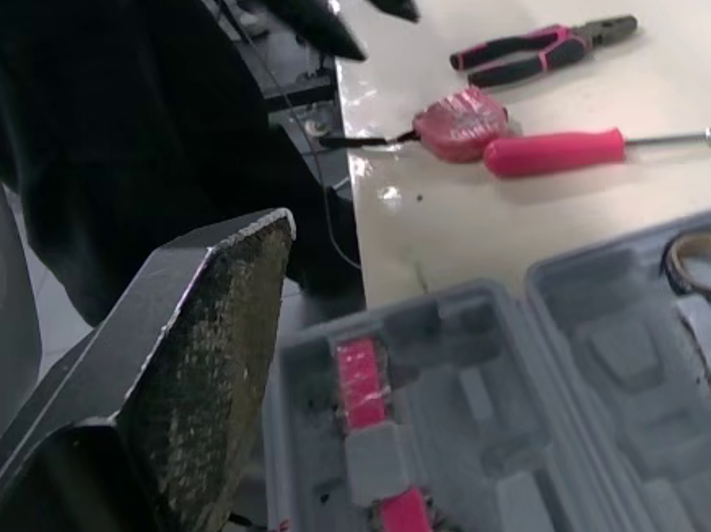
Can you tell how far the pliers at pixel <552, 47> is from the camera? [centimeters] Number only. 48.6
Between the dark tape roll at pixel <706, 246> and the red screwdriver at pixel <511, 156>, which is nearer the lens? dark tape roll
How distant is the dark tape roll at pixel <706, 246> from the pliers at pixel <552, 47>? [centimeters] Number only. 22.3
